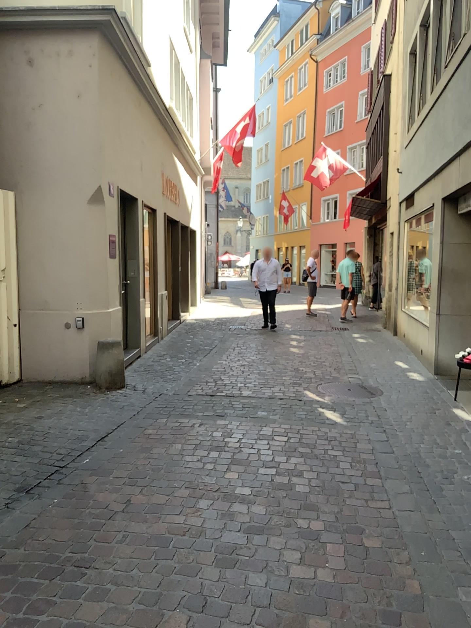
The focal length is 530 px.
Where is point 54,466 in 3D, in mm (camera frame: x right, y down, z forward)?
(-1259, 1062, 3633)

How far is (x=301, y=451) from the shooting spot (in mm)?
3953

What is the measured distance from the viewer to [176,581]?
7.56 ft

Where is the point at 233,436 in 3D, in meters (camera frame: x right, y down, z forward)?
(-0.03, 1.01, 4.27)

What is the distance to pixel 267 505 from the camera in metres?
3.05

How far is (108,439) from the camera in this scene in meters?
4.17

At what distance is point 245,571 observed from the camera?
2387 millimetres

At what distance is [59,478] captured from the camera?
11.3ft

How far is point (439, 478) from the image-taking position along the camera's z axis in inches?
138

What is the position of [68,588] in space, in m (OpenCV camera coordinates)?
(-0.72, 1.18, 2.26)

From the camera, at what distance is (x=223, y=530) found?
2.75 m

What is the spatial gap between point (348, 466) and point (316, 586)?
1.45 meters

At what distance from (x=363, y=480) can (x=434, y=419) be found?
165 cm

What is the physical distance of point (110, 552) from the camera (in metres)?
2.54

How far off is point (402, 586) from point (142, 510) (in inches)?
55.9
